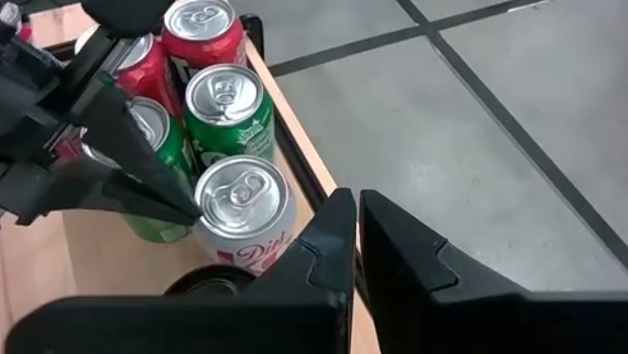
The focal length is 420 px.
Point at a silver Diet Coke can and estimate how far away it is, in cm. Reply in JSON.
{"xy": [244, 228], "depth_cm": 23.5}
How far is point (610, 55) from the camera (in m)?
1.990
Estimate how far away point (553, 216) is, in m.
1.485
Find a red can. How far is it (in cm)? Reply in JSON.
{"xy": [202, 38], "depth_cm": 31.7}
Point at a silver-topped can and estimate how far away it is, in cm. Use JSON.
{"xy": [227, 100], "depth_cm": 27.9}
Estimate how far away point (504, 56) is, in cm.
194.3
